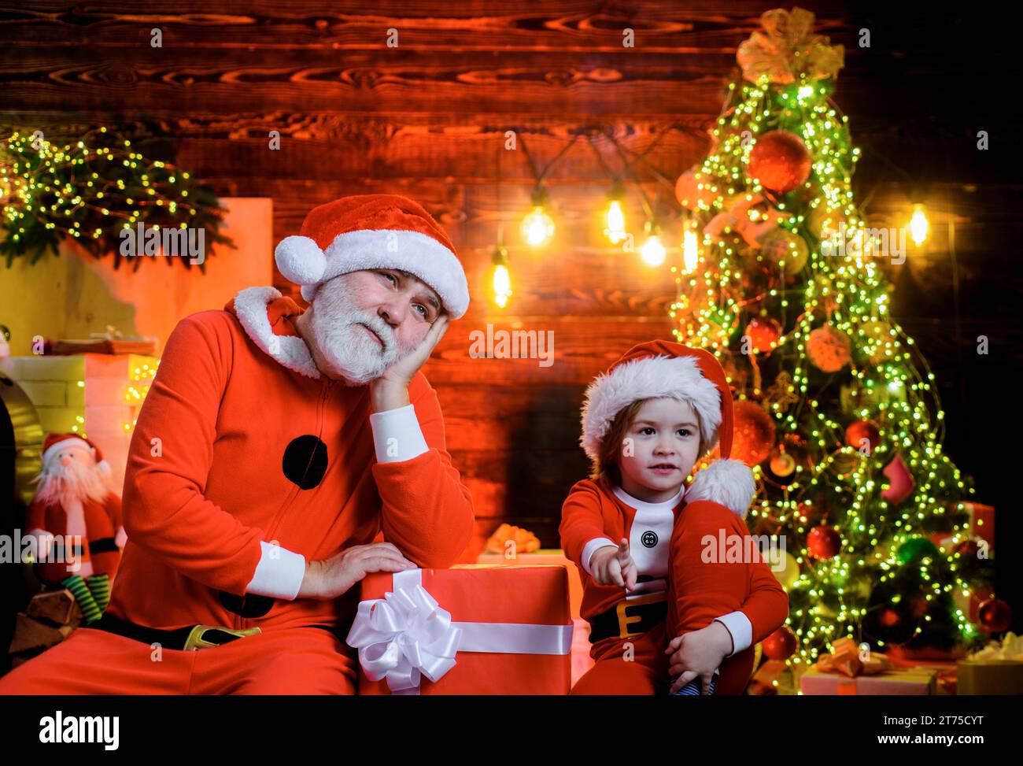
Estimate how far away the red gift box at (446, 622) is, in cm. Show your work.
Edges: (350, 629), (573, 629)
Real size ≈ 39.3 cm
Size in the image = 573 − 350 = 223 px
Focal length ≈ 880 px
Distance = focal length × real size / size in the image = 880 × 39.3 / 223 = 155.1 cm
